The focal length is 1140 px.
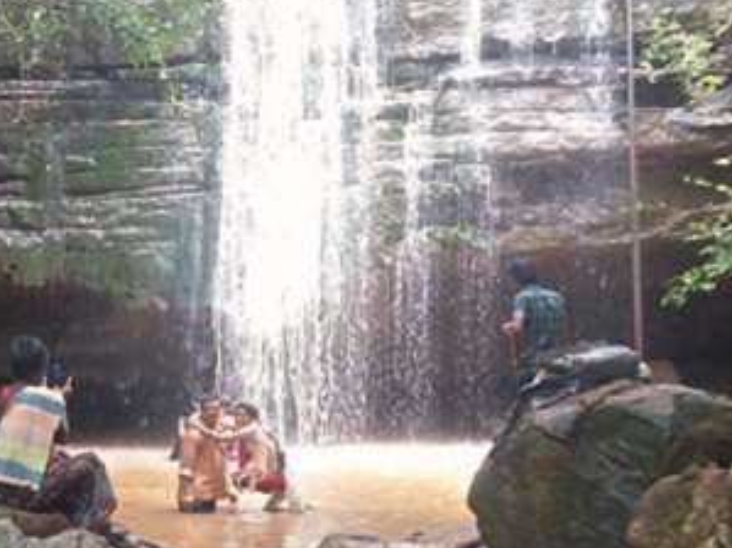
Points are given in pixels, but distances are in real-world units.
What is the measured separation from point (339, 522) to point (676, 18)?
7.58 m

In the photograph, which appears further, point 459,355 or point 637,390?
point 459,355

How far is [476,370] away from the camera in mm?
14240

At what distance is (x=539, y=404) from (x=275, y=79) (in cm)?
861

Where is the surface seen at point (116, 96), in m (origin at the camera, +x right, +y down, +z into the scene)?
(-2.80, -2.00, 12.52)

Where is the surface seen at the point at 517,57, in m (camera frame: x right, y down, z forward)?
(1.68, -2.44, 13.07)

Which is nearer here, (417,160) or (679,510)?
(679,510)

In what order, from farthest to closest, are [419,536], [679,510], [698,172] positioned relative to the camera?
[698,172] → [419,536] → [679,510]

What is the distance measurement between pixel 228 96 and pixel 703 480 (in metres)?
9.53

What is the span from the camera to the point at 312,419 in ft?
43.0

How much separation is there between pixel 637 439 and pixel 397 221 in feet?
26.3

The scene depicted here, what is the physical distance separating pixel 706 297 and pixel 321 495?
269 inches

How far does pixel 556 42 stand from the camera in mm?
13119

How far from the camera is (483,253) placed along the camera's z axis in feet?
41.8

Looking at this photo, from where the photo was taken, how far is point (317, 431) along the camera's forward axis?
1308 centimetres

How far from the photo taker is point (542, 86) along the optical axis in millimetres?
12929

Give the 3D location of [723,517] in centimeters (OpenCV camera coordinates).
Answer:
(119, 82, 407)

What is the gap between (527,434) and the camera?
5.02m

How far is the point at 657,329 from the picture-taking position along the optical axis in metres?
14.5

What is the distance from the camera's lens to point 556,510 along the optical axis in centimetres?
488

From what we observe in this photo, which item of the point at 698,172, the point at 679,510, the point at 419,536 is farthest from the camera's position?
the point at 698,172

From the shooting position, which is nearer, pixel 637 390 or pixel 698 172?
pixel 637 390

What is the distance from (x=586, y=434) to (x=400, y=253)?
7.93 m
